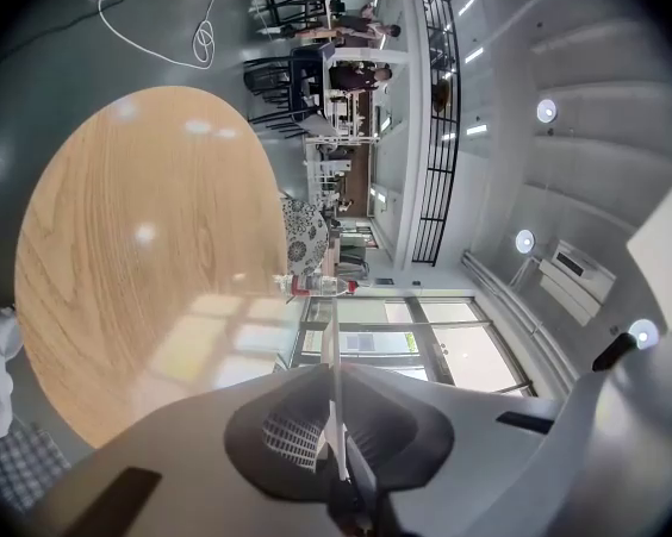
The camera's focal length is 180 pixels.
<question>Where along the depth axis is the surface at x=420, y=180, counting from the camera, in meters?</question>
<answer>3.556</answer>
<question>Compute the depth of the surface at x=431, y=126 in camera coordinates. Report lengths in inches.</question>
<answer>125.5</answer>
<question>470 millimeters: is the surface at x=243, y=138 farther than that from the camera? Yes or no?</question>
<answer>no</answer>
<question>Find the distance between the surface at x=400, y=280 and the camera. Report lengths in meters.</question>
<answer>4.040</answer>
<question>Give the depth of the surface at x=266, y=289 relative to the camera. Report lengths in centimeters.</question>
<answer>40.5</answer>
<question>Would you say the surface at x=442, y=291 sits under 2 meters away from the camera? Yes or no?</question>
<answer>no</answer>
